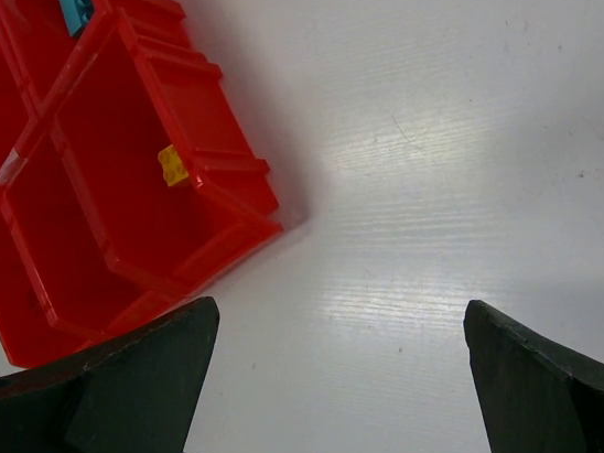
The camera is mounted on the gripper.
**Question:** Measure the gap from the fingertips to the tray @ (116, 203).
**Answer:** roughly 275 millimetres

